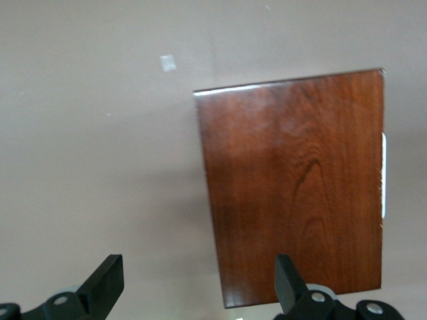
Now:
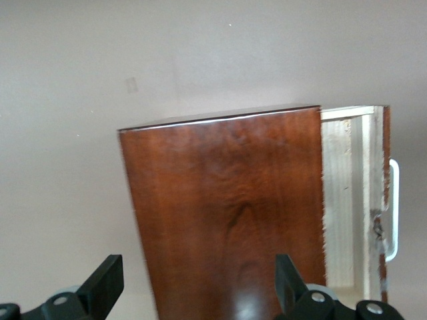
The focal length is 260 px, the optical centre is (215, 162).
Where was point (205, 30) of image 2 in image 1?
[243, 11]
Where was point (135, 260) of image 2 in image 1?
[165, 242]
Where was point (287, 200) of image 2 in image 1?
[351, 156]
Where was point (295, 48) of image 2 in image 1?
[326, 30]
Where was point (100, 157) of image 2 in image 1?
[131, 136]
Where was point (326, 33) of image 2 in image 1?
[353, 18]
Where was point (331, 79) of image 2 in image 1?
[357, 60]
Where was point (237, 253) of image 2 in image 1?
[303, 209]
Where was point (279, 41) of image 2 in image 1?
[311, 24]
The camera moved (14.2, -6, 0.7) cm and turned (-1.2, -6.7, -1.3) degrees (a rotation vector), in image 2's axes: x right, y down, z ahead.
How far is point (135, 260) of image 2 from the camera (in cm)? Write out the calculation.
In image 1: (165, 242)
Lens distortion: small
Without the rotation = (165, 242) rotated by (1.2, 6.7, 1.3) degrees = (194, 234)
Parallax in x = 194 - 135 = 59 px
Pixels from centre = 194 - 215 = -21 px
Depth = (focal length · move right - pixels from centre · move ahead) / parallax = (260 · 14.2 - (-21) · 0.7) / 59 = (3692 - (-14.7)) / 59 = 3706.7 / 59 = 62.8 cm
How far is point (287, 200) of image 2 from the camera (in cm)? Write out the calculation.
In image 1: (351, 156)
Lens distortion: small
Without the rotation = (351, 156) rotated by (1.2, 6.7, 1.3) degrees = (393, 154)
Parallax in x = 393 - 287 = 106 px
Pixels from centre = 393 - 215 = 178 px
Depth = (focal length · move right - pixels from centre · move ahead) / parallax = (260 · 14.2 - 178 · 0.7) / 106 = (3692 - 124.6) / 106 = 3567.4 / 106 = 33.7 cm
